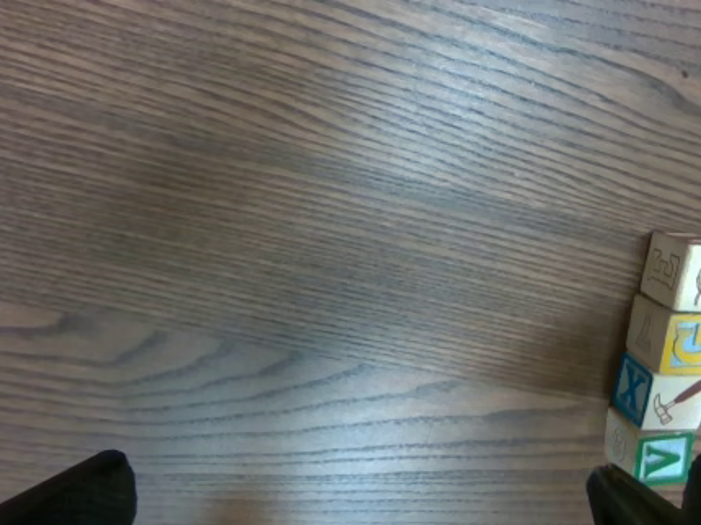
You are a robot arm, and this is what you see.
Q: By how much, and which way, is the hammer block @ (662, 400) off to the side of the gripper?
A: Close to 124 mm right.
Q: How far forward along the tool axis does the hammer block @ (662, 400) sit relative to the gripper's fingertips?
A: Still 131 mm.
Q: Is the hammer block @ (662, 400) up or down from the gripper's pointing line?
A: It's down.
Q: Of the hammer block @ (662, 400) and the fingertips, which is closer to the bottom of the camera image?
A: The fingertips are closer to the bottom edge than the hammer block @ (662, 400).
